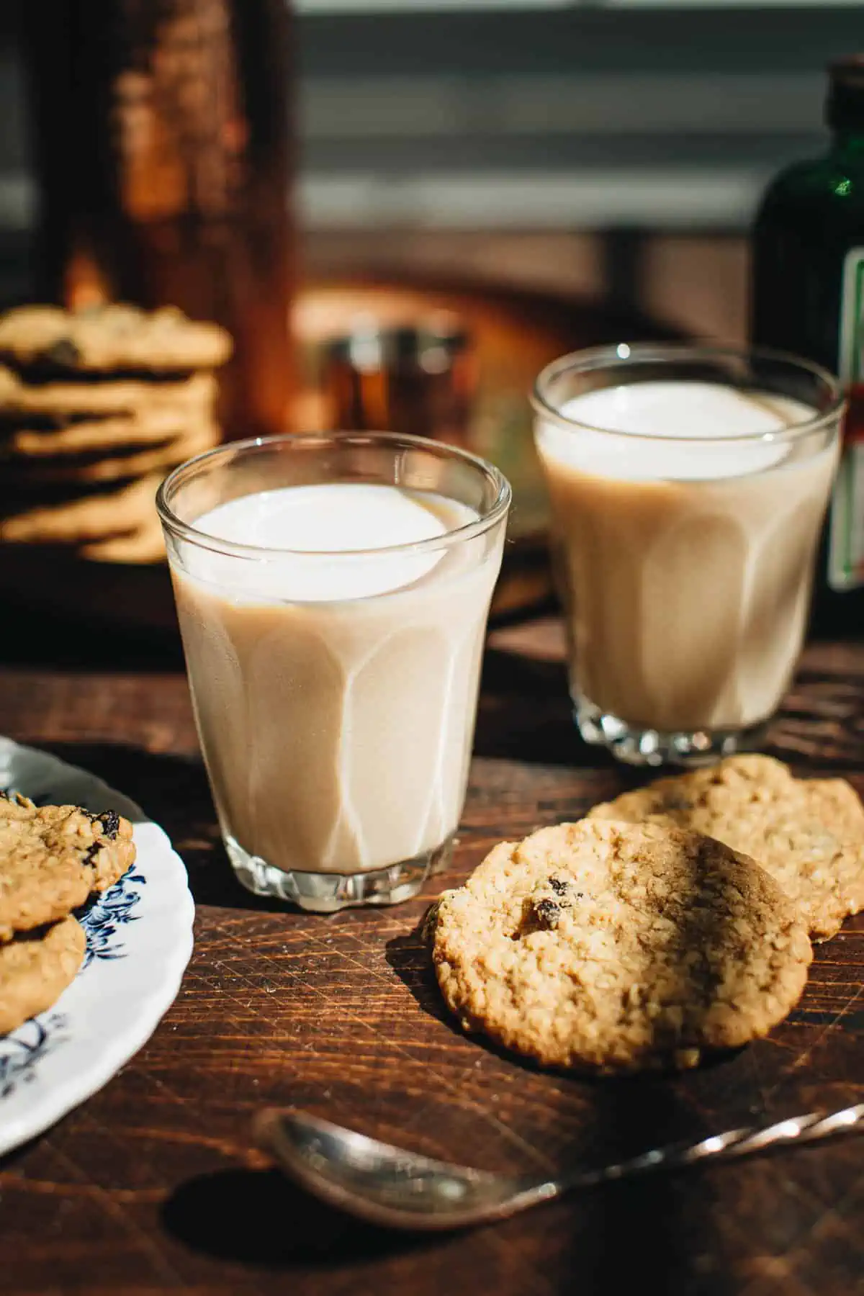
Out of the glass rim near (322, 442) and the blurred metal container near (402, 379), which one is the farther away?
The blurred metal container
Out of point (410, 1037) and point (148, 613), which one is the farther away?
Point (148, 613)
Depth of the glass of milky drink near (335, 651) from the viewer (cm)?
42 cm
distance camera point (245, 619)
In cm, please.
42 cm
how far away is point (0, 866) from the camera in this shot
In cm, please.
41 cm
